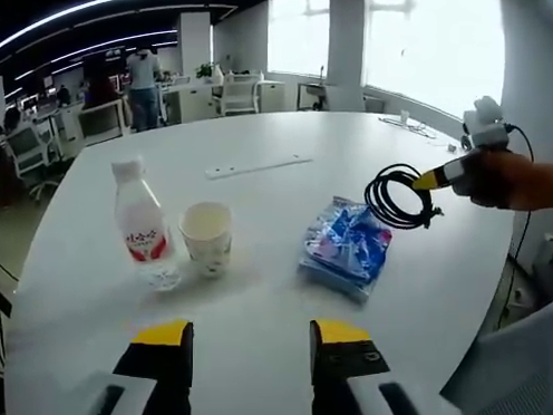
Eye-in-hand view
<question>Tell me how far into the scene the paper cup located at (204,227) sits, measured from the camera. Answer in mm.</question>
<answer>305 mm</answer>
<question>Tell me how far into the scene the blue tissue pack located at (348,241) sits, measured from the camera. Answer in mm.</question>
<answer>309 mm</answer>
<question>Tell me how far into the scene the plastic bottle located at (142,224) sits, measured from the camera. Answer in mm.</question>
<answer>216 mm</answer>
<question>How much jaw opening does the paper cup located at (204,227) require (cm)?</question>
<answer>5.4 cm</answer>
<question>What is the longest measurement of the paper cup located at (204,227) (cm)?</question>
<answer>9.5 cm</answer>
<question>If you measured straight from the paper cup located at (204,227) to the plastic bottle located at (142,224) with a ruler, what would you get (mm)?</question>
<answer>100 mm</answer>
